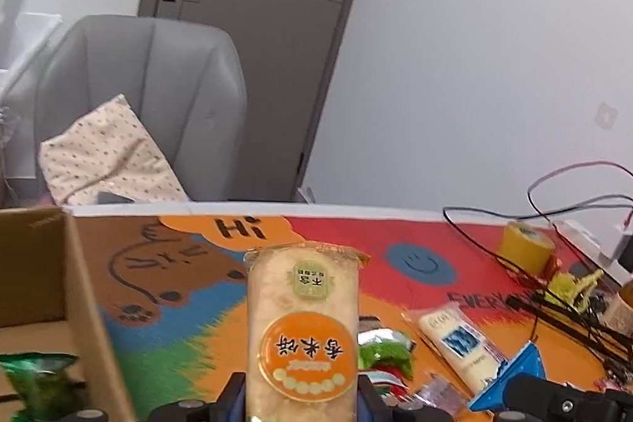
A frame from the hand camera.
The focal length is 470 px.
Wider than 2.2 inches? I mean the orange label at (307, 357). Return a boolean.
False
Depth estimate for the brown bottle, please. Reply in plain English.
The brown bottle lies at roughly 20.6 inches from the camera.
